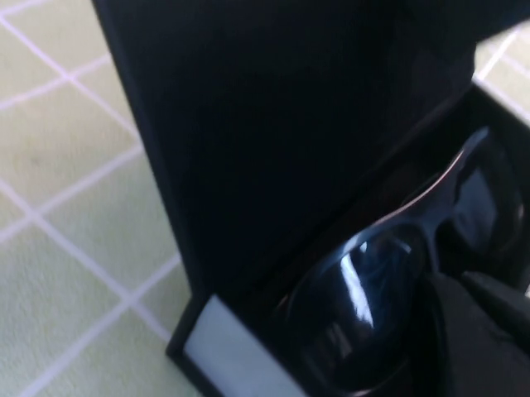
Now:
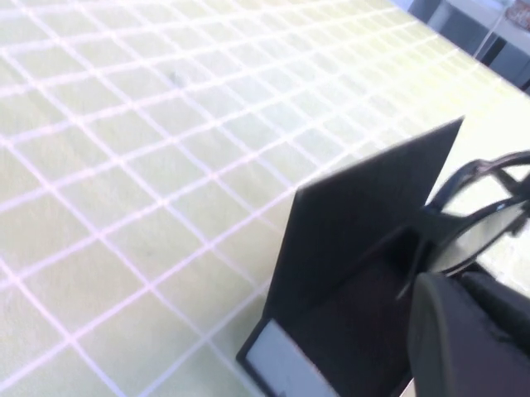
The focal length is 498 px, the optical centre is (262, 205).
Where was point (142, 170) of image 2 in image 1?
[37, 31]
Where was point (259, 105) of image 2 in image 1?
out of view
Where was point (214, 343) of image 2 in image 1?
[146, 308]
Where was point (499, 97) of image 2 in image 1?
out of view
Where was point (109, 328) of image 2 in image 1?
out of view
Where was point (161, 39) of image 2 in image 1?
out of view
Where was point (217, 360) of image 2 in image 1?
[150, 335]
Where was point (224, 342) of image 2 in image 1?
[165, 304]
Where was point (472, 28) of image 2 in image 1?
out of view
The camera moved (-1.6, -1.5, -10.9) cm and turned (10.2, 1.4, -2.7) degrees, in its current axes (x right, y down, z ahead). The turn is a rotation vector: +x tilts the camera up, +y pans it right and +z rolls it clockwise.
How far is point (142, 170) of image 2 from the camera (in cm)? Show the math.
Same point in image 1: (37, 31)
Lens distortion: small
With the camera's turn undone = (37, 31) rotated by (-10.2, -1.4, 2.7) degrees = (39, 114)
Parallax in x = 39 - 142 = -103 px
Pixels from centre = 39 - 262 = -223 px
Depth = (focal length * move right - pixels from centre * move ahead) / parallax = (498 * (-1.6) - (-223) * (-10.9)) / (-103) = (-796.8 - 2430.7) / (-103) = -3227.5 / (-103) = 31.3 cm
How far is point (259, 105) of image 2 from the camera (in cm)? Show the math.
Same point in image 1: out of view, so can't triangulate
Depth ≈ 42.6 cm
